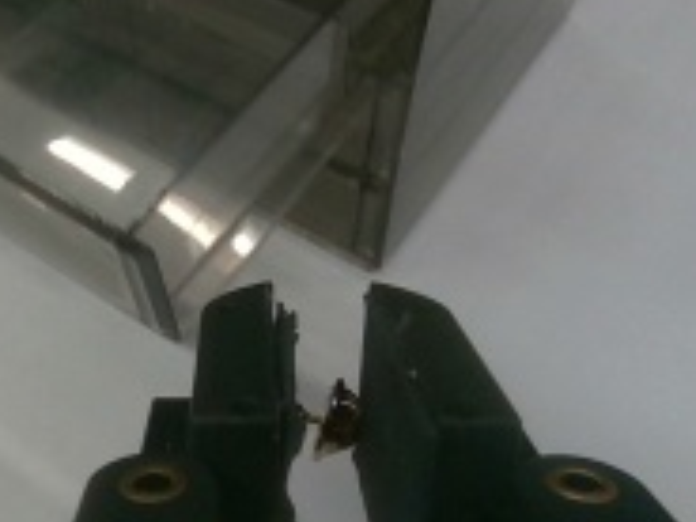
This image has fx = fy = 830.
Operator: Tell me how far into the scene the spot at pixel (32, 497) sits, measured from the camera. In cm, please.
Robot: ~19.3 cm
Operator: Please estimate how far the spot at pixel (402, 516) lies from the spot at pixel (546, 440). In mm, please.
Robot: ~140 mm
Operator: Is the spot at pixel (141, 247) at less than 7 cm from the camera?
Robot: no
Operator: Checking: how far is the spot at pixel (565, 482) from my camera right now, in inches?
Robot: ~2.9 in
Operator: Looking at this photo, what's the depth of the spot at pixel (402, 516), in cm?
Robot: ~8.2 cm
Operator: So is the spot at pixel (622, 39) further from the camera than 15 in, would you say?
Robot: no
